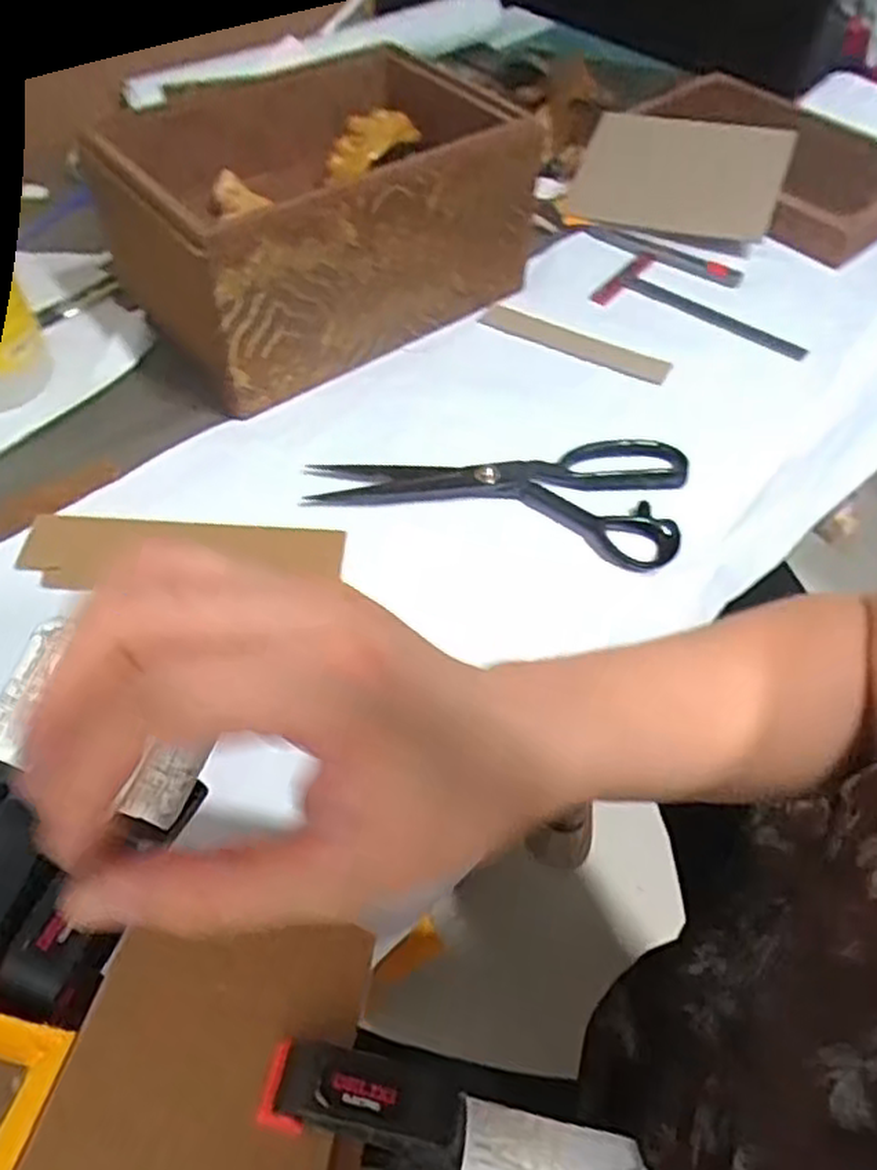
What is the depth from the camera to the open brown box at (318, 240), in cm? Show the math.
Edge pixels: (116, 272), (541, 134)
True size across the line of sight ≈ 33.4 cm
Size in pixels = √((541 − 116)² + (272 − 134)²) = 447 px
Focal length ≈ 770 px
Distance from the camera = focal length × true size / size in pixels = 770 × 33.4 / 447 = 57.5 cm
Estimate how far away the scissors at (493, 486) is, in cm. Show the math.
Edge pixels: (304, 497), (680, 536)
True size across the line of sight ≈ 24.0 cm
Size in pixels = √((680 − 304)² + (536 − 497)²) = 378 px
Distance from the camera = focal length × true size / size in pixels = 770 × 24.0 / 378 = 48.9 cm
